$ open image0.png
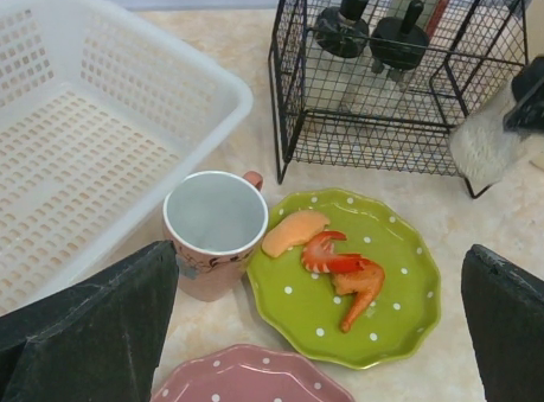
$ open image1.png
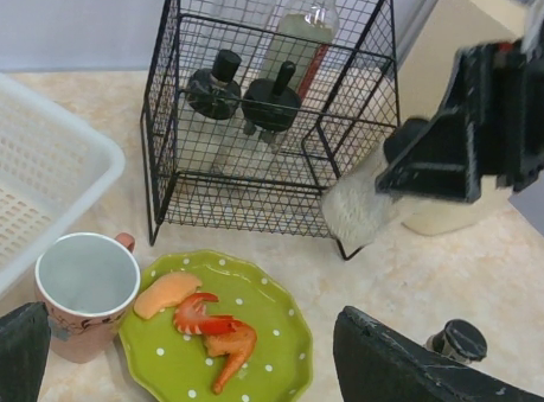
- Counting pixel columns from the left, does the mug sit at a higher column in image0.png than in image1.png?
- yes
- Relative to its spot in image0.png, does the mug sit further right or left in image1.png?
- left
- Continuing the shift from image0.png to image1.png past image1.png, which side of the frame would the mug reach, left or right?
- left
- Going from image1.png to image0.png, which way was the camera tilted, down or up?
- down
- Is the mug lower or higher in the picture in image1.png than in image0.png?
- lower
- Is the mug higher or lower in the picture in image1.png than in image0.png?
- lower
